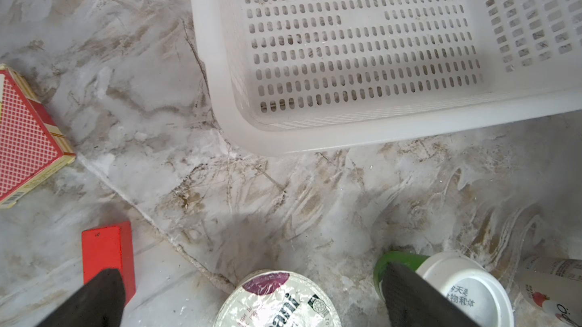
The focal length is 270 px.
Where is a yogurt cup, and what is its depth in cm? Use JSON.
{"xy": [278, 318], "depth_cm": 18.8}
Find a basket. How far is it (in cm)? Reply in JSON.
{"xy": [345, 56], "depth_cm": 27.9}
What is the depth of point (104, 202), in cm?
23.6
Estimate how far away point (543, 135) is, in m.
0.298
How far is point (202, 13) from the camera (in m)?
0.168
